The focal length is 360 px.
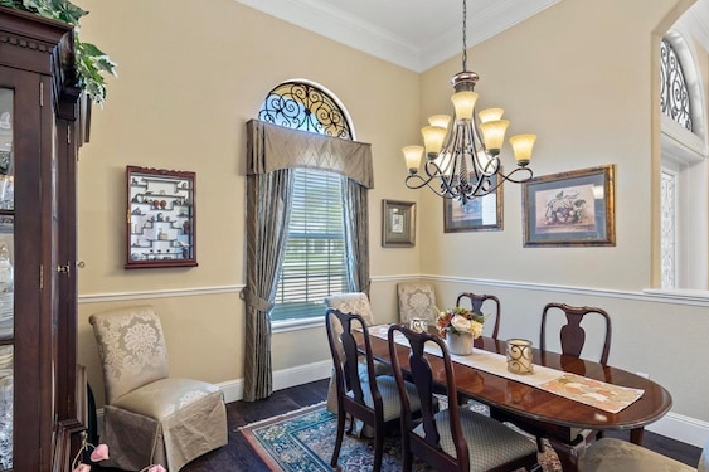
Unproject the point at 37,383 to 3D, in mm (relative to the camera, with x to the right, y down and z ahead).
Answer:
(-899, 418, 1022)

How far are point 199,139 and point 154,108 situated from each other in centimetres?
39

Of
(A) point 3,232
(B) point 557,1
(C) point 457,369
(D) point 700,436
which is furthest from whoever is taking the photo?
(B) point 557,1

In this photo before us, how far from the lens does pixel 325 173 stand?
12.8 ft

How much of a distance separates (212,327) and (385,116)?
304cm

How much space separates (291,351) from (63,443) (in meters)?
2.40

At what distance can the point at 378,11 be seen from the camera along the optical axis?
3.87 meters

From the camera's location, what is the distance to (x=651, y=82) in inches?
109

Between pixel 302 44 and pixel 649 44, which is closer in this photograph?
pixel 649 44

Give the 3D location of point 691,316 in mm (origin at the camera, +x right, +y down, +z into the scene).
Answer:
(2401, 575, 2562)

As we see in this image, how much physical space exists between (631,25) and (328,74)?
2.68m

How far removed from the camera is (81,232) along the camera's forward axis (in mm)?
2596

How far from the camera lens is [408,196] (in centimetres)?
462

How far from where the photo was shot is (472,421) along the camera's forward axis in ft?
6.18

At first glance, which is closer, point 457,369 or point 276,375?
point 457,369

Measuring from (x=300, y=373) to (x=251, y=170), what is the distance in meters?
2.07

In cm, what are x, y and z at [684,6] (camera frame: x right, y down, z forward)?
(244, -169, 268)

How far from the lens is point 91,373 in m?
2.65

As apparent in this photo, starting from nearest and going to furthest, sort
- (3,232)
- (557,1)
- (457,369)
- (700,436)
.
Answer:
(3,232)
(457,369)
(700,436)
(557,1)

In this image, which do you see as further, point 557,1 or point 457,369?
point 557,1

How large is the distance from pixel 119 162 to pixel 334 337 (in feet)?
6.89

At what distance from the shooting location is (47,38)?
3.46 ft

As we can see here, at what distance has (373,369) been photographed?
208 centimetres
